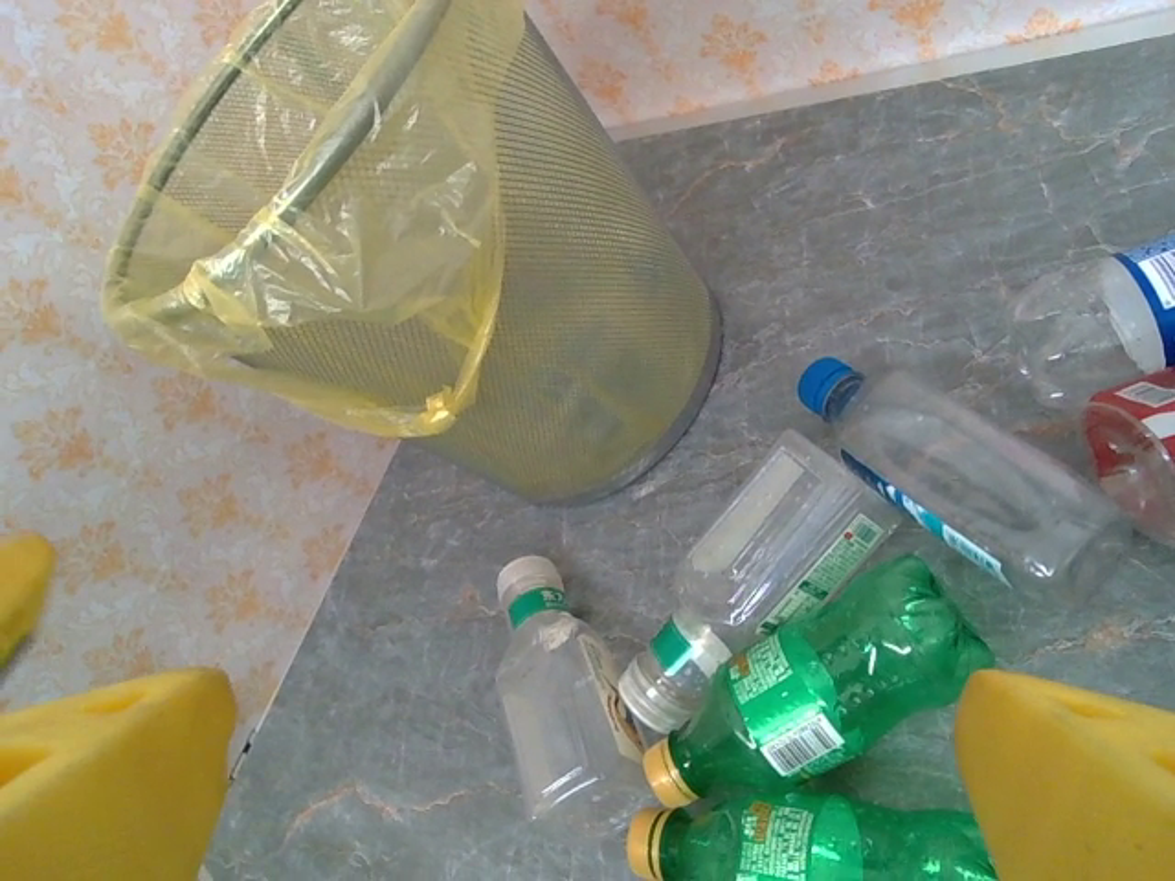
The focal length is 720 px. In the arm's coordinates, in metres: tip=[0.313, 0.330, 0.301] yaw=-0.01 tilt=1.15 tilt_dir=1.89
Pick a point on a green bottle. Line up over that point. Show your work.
Green bottle: at (797, 705)
Going straight down, the gripper lands at: (1008, 845)
Offset right in the image ≈ -0.055 m
Offset up in the image ≈ 0.049 m
Image right, in the arm's axes = (cos(yaw), sin(yaw)) = (cos(-0.01), sin(-0.01)) = (1.000, -0.010)
Image up, in the arm's axes = (-sin(yaw), cos(yaw)) = (0.010, 1.000)
Move = offset right × image right + offset up × image up = -0.055 × (1.000, -0.010) + 0.049 × (0.010, 1.000) = (-0.055, 0.050) m
New position = tip + move = (0.313, 0.330) + (-0.055, 0.050) = (0.258, 0.380) m
Distance to move = √((-0.055)² + 0.050²) = 0.074 m
Lined up already (within 0.02 m)? 0.074 ≥ 0.02, so no
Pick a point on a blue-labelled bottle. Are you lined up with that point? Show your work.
Blue-labelled bottle: at (981, 487)
Going straight down, the gripper lands at: (1008, 845)
Offset right in the image ≈ 0.036 m (measured parallel to the ground, though from here the point appears left of the landing spot)
Offset up in the image ≈ 0.126 m
Image right, in the arm's axes = (cos(yaw), sin(yaw)) = (cos(-0.01), sin(-0.01)) = (1.000, -0.010)
Image up, in the arm's axes = (-sin(yaw), cos(yaw)) = (0.010, 1.000)
Move = offset right × image right + offset up × image up = 0.036 × (1.000, -0.010) + 0.126 × (0.010, 1.000) = (0.037, 0.126) m
New position = tip + move = (0.313, 0.330) + (0.037, 0.126) = (0.350, 0.456) m
Distance to move = √(0.037² + 0.126²) = 0.131 m
Lined up (within 0.02 m)? 0.131 ≥ 0.02, so no
